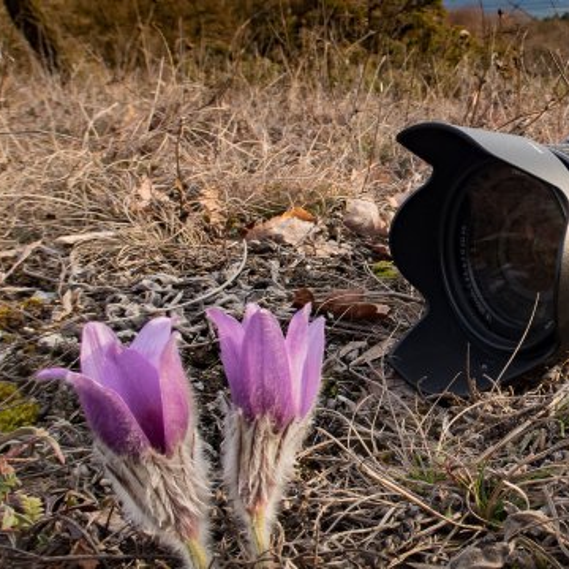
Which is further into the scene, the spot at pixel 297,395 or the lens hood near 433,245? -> The lens hood near 433,245
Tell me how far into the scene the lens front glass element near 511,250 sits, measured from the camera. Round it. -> ~24 inches
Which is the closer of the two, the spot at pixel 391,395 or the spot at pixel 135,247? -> The spot at pixel 391,395
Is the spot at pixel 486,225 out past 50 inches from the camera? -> No
